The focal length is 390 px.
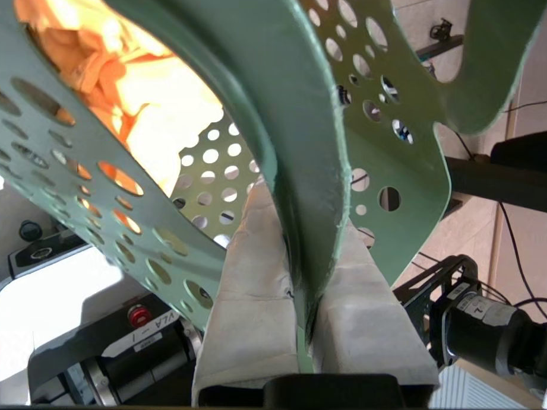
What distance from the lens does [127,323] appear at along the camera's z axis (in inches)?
19.21

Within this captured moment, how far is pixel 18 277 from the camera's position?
38.7cm

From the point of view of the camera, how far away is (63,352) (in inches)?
17.70

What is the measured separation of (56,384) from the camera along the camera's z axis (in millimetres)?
464

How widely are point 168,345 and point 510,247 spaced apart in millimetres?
1489

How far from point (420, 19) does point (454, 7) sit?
14.4 cm

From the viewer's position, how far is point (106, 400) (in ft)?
1.712

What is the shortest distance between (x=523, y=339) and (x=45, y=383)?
549mm

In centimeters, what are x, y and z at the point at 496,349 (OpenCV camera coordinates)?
(23.5, 15.3, 41.8)

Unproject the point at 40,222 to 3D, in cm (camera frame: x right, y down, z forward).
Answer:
(-38.0, 2.9, 60.9)

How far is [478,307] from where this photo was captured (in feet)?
1.480

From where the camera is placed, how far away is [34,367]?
0.434 meters

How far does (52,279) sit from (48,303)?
0.103ft

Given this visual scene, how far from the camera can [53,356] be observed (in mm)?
444

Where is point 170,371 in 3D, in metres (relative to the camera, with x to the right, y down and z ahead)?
(-0.152, 0.243, 0.556)

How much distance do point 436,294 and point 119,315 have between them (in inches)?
15.34

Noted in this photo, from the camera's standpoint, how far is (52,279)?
0.409 meters

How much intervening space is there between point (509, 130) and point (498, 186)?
26.11 inches
